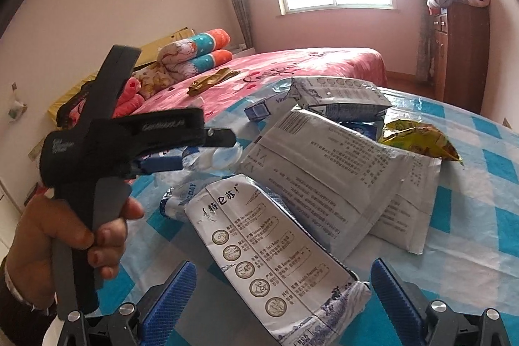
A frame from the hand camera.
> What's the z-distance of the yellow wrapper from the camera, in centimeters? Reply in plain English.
Roughly 17 cm from the viewpoint.
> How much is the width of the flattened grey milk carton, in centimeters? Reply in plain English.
5 cm wide.
